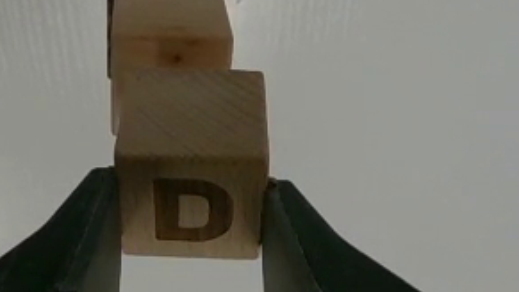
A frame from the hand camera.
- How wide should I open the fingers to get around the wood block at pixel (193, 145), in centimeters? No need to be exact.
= 3
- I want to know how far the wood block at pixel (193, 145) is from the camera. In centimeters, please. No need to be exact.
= 14
